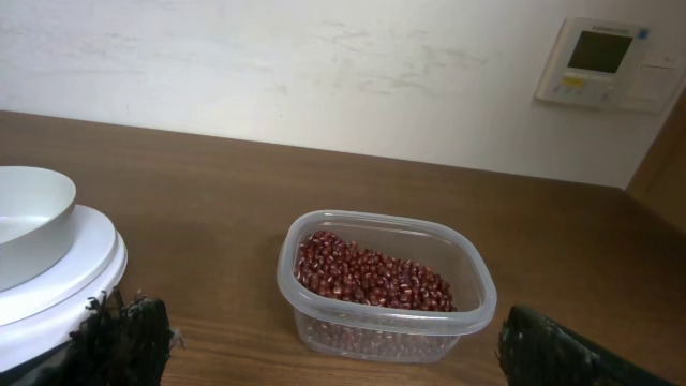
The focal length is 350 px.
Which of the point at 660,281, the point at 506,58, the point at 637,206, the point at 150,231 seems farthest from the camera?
the point at 637,206

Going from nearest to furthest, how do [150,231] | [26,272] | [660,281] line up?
1. [26,272]
2. [150,231]
3. [660,281]

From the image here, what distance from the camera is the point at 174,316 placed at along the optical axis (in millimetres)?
284

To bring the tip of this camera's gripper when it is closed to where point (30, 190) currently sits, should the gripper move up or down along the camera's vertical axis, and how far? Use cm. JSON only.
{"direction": "up", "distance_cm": 3.6}

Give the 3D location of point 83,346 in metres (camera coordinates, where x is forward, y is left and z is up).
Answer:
(0.066, 0.049, -0.030)

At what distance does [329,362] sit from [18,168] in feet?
0.990

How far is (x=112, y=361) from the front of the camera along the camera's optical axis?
0.072 metres

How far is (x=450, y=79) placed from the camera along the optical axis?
564 millimetres

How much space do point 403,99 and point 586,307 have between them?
1.267ft

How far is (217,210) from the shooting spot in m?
0.421

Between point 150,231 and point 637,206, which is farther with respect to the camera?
point 637,206

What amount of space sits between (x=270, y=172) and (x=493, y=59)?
39.1 cm

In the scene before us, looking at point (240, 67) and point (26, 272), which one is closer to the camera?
point (26, 272)

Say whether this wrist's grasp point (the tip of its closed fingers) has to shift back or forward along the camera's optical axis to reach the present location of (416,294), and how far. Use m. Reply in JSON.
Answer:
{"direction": "forward", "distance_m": 0.181}

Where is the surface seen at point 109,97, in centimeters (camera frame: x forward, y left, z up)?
(59.6, 39.8, 16.4)

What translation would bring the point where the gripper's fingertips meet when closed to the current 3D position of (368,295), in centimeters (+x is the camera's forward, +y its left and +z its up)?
(17.1, -2.2, -4.4)

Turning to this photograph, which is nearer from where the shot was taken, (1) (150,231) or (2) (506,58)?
(1) (150,231)

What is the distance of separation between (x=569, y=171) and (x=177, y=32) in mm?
716

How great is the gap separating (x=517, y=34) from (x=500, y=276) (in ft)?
1.232

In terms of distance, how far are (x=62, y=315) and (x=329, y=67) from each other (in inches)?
18.43

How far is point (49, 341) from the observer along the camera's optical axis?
23.1 centimetres

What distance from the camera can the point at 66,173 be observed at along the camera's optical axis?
451 millimetres

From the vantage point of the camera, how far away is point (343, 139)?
623 mm

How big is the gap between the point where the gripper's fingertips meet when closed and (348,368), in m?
0.197

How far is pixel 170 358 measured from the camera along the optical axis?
25.3 centimetres

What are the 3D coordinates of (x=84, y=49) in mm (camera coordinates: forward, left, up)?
(559, 415, 231)

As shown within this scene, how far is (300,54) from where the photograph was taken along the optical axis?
0.556 metres
